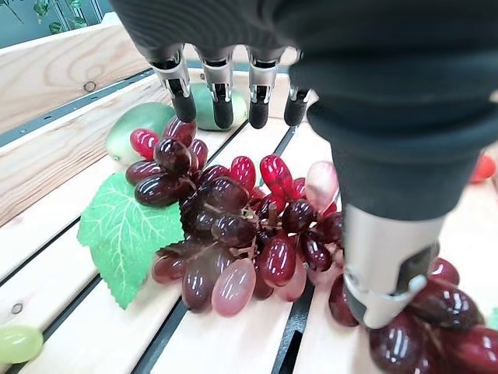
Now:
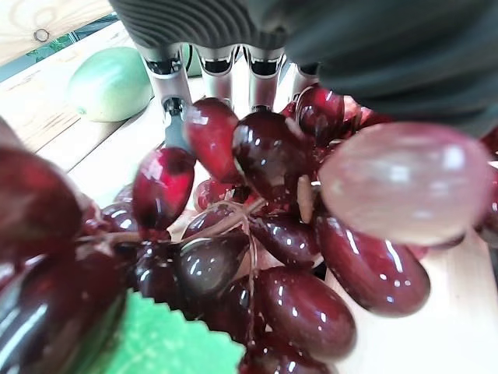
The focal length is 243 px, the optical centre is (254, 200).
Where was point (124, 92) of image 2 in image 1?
hidden
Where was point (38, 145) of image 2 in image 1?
[69, 176]
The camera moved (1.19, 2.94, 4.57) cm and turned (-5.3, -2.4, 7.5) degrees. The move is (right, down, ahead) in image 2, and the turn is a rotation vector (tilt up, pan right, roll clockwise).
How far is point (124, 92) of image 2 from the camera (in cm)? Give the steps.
In image 1: hidden, so can't triangulate
Estimated depth ≈ 24.8 cm
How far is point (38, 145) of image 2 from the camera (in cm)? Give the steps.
In image 1: (69, 176)
Lens distortion: small
Corrected for the turn = (69, 176) rotated by (5.3, 2.4, -7.5) degrees = (80, 178)
Shift in x = 80 − 38 = 42 px
Pixels from centre = 80 − 254 = -174 px
Depth = (focal length × move right − pixels from centre × move ahead) ÷ shift = (243 × 1.19 − (-174) × 4.57) ÷ 42 = (289.17 − (-795.18)) ÷ 42 = 1084.35 ÷ 42 = 25.8 cm
